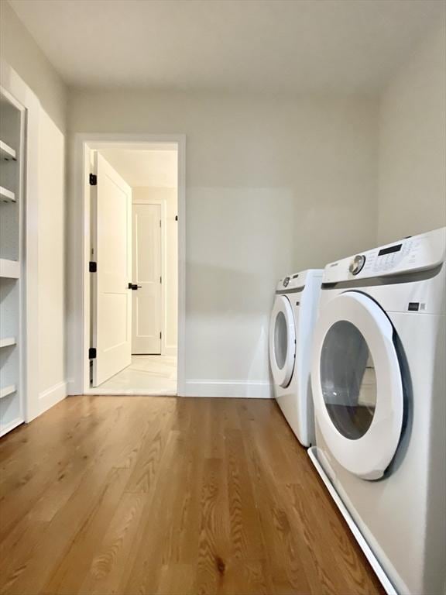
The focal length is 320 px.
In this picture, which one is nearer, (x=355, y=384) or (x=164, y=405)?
(x=355, y=384)

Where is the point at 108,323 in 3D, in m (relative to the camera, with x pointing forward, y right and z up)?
(2.74, -0.96, -0.22)

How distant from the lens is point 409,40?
1.86 metres

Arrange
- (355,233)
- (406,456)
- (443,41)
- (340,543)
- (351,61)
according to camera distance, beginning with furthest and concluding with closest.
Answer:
(355,233)
(351,61)
(443,41)
(340,543)
(406,456)

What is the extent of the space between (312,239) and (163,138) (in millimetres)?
1311

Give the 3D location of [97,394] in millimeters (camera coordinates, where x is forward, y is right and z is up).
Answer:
(2367, -912, -709)

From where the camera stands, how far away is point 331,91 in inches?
91.3

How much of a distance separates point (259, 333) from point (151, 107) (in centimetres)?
183

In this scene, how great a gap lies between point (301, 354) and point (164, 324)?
2.93 metres

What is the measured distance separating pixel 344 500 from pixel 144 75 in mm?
2593

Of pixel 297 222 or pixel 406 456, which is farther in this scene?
pixel 297 222

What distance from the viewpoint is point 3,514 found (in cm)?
107

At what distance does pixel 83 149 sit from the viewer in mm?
2355

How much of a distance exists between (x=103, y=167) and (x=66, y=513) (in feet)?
7.78

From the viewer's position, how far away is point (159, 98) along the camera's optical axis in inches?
92.7

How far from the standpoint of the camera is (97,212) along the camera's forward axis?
8.23 ft

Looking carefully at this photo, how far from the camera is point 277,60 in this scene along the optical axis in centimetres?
201

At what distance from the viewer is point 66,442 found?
1611 millimetres

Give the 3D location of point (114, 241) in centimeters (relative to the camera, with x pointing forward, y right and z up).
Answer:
(288, -96, 50)

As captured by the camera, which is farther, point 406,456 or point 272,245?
point 272,245

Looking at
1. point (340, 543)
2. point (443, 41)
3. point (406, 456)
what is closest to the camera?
point (406, 456)

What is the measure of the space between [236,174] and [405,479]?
7.00 ft

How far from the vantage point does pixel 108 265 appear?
8.98 ft
